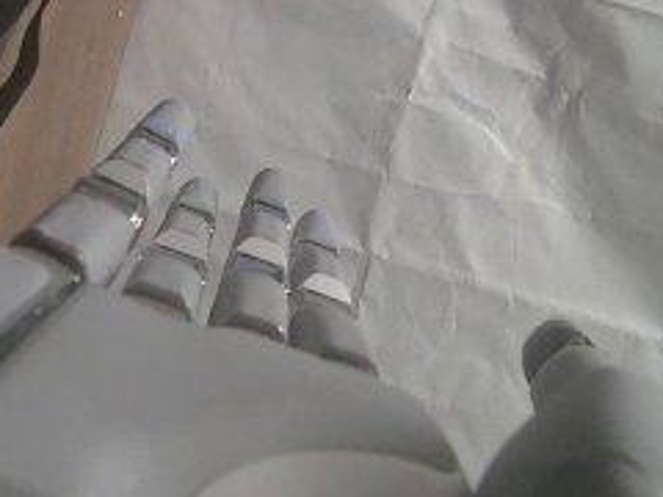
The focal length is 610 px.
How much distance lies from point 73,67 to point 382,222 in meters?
0.278

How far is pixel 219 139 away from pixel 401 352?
0.777 feet

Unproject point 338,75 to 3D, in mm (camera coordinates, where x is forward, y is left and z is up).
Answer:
(518, -5, 139)

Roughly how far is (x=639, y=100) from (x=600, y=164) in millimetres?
56

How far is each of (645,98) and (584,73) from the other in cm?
5.1

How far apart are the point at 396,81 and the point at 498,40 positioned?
0.092 metres

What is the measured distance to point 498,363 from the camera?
1.877ft

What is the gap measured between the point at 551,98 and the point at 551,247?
0.396 ft

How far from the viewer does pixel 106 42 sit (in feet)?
1.443

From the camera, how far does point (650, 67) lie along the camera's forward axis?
0.503m

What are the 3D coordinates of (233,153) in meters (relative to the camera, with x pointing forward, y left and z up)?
(0.521, 0.086, 0.078)

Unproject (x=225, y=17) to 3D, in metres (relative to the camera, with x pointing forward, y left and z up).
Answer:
(0.504, 0.092, 0.183)

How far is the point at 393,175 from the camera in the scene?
0.533m

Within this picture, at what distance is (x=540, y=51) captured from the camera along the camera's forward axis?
1.696 feet

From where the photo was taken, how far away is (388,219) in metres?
0.540

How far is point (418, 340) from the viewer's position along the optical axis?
0.561 metres

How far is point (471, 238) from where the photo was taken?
1.801ft

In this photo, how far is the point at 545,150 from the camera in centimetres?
54.0
